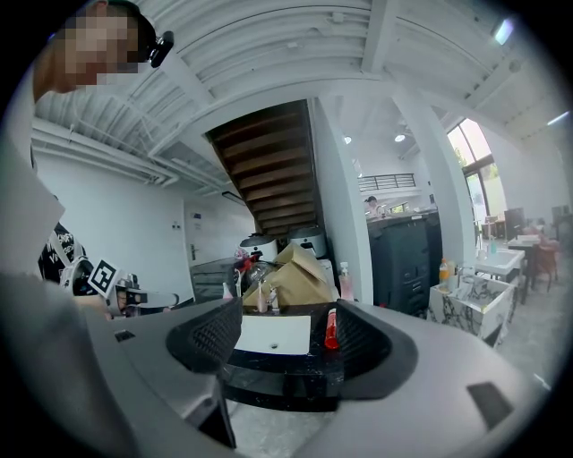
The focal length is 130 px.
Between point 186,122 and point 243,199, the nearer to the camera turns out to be point 186,122.
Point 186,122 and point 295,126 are 132 cm apart.
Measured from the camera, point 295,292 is 79 cm away.
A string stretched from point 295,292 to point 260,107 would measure 176 cm.
